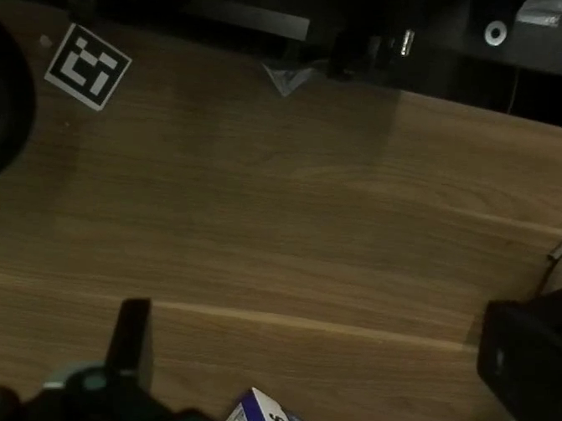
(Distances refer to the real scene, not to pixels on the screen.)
A straight line from the spot at pixel (391, 199) to the spot at pixel (451, 350) would be 22.6cm long.
Measured from the camera, the spot at pixel (264, 28) is 65.9cm away.
The camera sees the spot at pixel (51, 48) at a depth of 60.4cm.
Along the camera's viewing axis, the spot at pixel (91, 320) is 68.0cm out.
